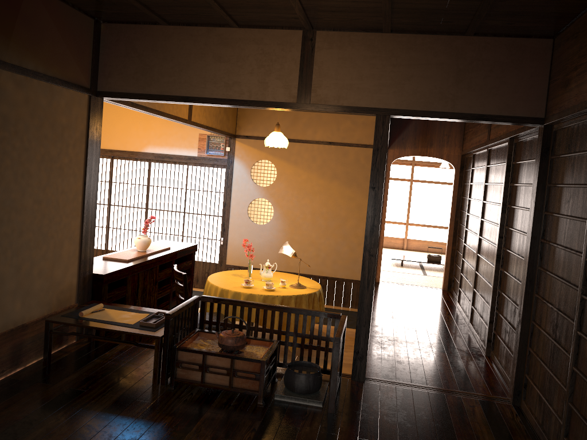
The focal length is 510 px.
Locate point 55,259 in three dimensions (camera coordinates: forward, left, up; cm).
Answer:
(382, 179, -41)

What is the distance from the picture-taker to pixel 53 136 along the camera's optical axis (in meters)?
3.66

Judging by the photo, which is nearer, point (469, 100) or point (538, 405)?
point (538, 405)

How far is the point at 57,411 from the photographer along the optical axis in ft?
9.83

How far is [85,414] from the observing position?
2.99 m

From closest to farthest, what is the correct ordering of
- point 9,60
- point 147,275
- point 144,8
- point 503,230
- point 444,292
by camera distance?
point 9,60, point 144,8, point 503,230, point 147,275, point 444,292

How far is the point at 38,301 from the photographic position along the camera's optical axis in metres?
3.67

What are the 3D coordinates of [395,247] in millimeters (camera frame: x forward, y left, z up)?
(11743, -2351, -982)

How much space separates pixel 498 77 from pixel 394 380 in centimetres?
237

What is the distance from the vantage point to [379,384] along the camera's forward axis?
3814 millimetres

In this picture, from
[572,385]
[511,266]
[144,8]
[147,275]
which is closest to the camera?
[572,385]

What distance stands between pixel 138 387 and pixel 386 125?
8.25ft

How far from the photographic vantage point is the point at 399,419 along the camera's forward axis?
3.27 metres

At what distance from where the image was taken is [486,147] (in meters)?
5.58

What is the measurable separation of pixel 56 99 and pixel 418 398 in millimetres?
3362

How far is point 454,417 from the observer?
336cm

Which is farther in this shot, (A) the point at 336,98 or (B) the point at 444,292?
(B) the point at 444,292

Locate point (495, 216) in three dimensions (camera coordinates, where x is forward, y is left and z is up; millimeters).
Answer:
(4892, -1945, -106)

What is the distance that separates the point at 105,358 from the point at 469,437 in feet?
8.63

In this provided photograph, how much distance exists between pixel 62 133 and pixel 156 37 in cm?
104

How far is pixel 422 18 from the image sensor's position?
3.34 m

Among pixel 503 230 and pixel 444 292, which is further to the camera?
pixel 444 292

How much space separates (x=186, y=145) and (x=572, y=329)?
6396 millimetres
